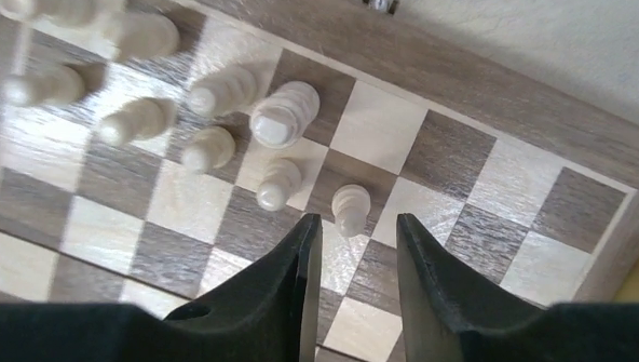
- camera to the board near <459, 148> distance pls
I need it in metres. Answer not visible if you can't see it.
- The depth is 0.186 metres.
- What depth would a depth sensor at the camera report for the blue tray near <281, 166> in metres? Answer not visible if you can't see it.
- not visible
